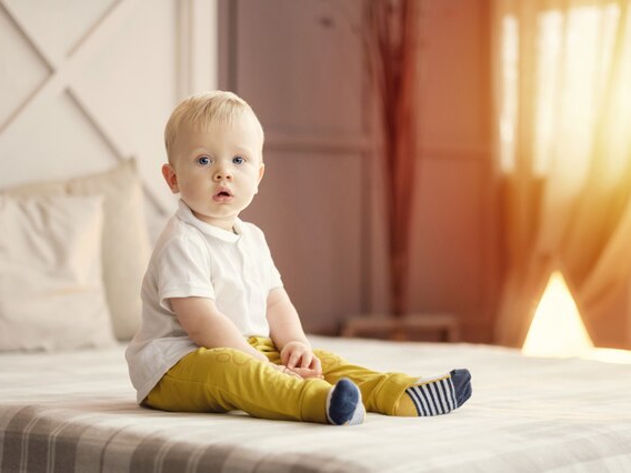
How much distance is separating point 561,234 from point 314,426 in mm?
2870

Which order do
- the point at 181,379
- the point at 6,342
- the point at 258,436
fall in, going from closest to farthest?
1. the point at 258,436
2. the point at 181,379
3. the point at 6,342

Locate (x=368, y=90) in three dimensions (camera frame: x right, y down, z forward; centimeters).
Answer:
(20, -54, 421)

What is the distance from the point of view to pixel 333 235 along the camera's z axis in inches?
163

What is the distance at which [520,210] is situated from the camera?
435 cm

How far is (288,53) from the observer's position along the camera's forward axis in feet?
13.0

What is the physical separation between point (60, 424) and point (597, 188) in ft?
9.43

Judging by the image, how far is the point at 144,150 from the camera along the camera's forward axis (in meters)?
3.33

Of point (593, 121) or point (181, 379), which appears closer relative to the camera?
point (181, 379)

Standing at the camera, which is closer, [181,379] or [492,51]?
[181,379]

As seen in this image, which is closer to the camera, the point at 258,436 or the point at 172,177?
the point at 258,436

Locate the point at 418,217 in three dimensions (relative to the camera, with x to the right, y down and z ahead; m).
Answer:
(0.40, -0.08, 4.42)

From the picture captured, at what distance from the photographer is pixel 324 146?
407 cm

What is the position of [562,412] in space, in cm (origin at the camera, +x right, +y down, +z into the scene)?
(38, 27, 174)

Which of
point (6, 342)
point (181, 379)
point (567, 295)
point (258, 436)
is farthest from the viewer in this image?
point (567, 295)

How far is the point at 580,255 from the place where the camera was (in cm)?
411

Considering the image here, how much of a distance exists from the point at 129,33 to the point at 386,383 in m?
1.94

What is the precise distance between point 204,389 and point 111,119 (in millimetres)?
1769

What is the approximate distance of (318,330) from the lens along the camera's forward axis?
407 centimetres

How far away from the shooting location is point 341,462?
1.24 meters

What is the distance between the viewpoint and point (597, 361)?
8.24 ft

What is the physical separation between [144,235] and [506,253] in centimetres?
188

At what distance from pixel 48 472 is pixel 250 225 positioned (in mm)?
529
